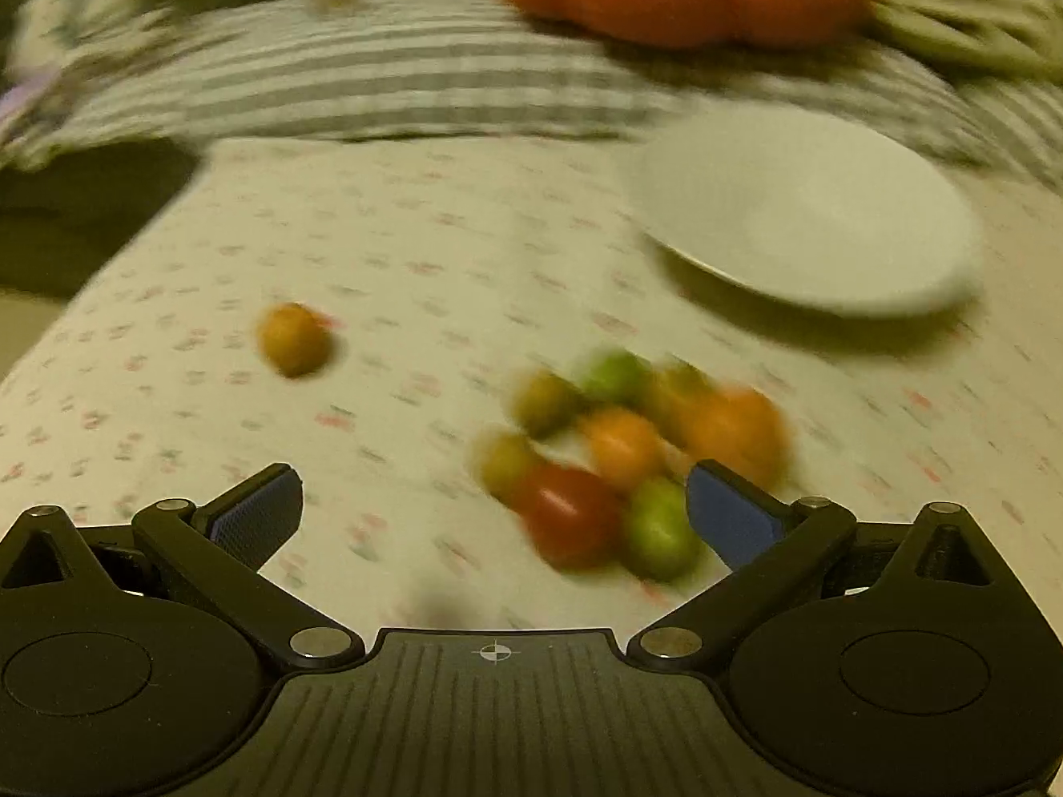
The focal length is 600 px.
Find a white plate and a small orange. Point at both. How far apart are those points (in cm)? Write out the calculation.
White plate: pixel (797, 205), depth ≈ 33.4 cm
Small orange: pixel (627, 455), depth ≈ 20.3 cm
Difference in the image plane ≈ 18.4 cm
Depth difference = 33.4 - 20.3 = 13.1 cm
Distance = sqrt(difference in the image plane^2 + depth difference^2) = sqrt(18.4^2 + 13.1^2) = 22.6 cm
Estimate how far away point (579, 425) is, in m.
0.242
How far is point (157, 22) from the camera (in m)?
0.792
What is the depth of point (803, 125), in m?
0.352
